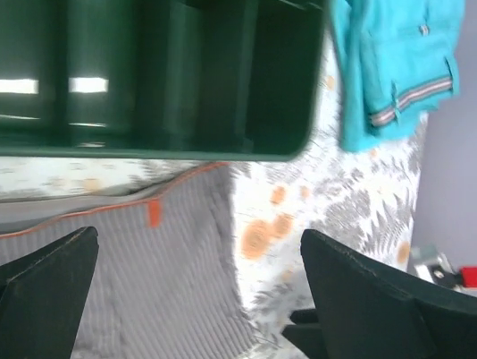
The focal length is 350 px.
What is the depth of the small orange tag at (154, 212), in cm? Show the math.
Physical size ≈ 2.4 cm
Edges: (154, 200), (154, 226)
Size in pixels = 226 - 200 = 26 px
Distance from the camera = focal length × physical size / size in pixels = 350 × 2.4 / 26 = 32.3 cm
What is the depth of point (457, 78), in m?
0.502
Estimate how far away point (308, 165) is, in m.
0.414
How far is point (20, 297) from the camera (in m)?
0.087
